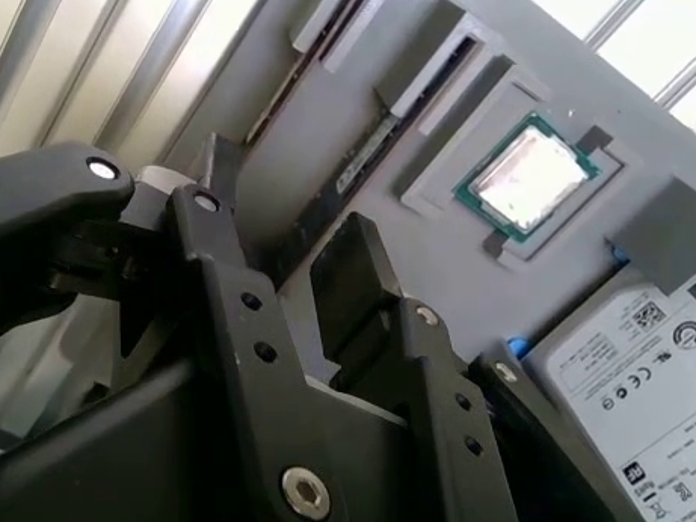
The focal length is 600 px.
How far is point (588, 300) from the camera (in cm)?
23.8
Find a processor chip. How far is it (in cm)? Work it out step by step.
Position in the image: (529, 177)
Edges: (487, 218), (566, 142)
Apparent span = sqrt((566 - 487)^2 + (218 - 142)^2) = 110 px
True span: about 3.6 cm
Distance from the camera = focal length * true span / apparent span = 600 * 3.6 / 110 = 19.6 cm
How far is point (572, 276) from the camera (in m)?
0.24
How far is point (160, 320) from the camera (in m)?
0.10
